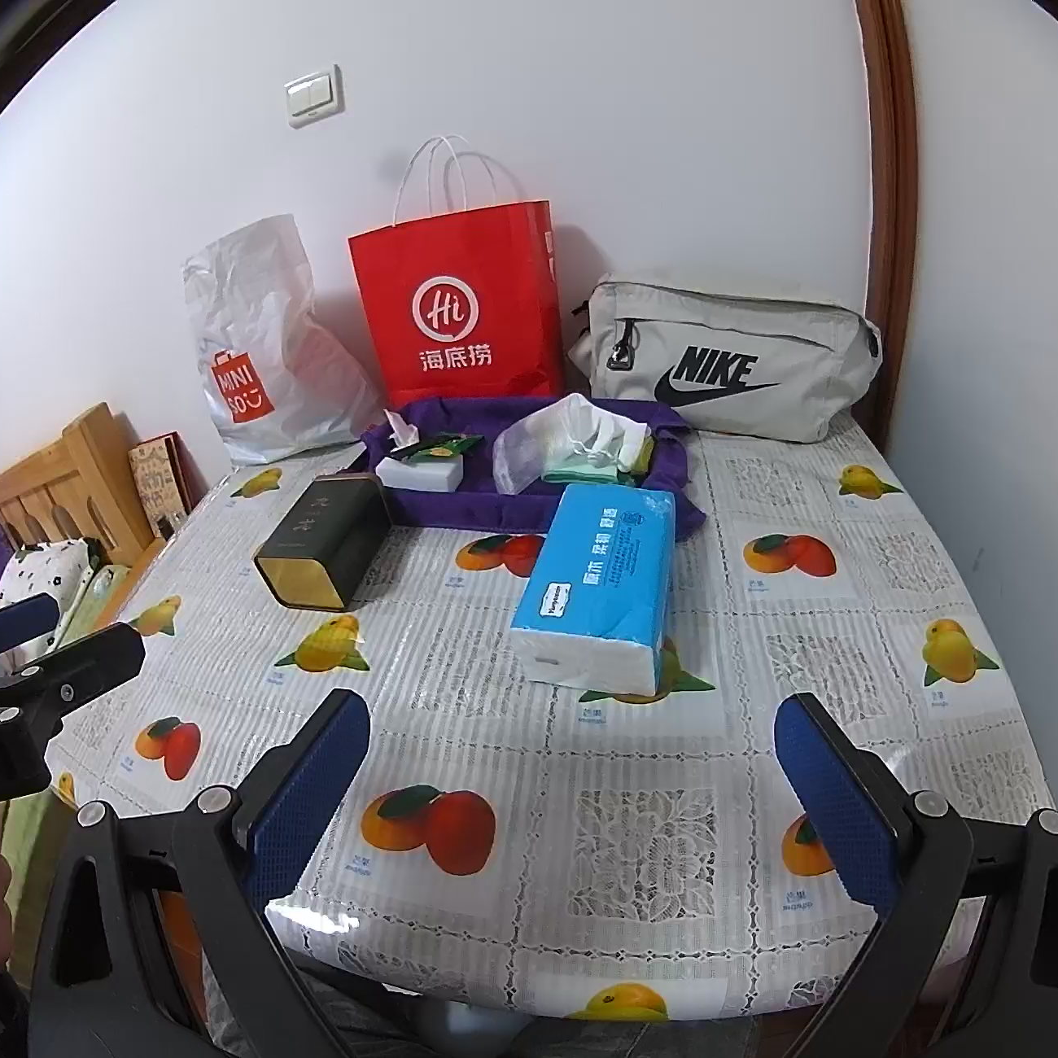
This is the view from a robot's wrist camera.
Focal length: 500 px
If both sat the same distance from one lamp, which of the blue tissue pack or the grey Nike pouch would cast the larger shadow? Answer: The grey Nike pouch.
Which fits the blank to make this false, closer to or farther from: 'the blue tissue pack is ___ the camera than the grey Nike pouch'? Answer: Farther from.
